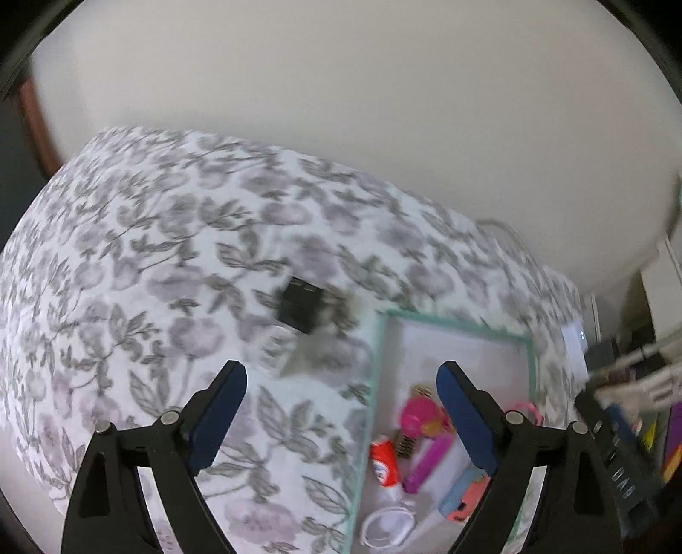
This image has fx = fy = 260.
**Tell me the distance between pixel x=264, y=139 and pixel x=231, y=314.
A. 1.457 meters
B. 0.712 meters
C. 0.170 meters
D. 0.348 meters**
D.

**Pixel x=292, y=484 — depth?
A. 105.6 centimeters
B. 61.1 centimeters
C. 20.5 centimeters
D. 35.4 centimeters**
C.

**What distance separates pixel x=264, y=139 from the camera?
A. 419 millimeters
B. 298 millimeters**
A.

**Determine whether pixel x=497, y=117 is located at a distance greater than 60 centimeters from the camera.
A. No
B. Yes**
A.

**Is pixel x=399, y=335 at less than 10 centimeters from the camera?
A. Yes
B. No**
B.

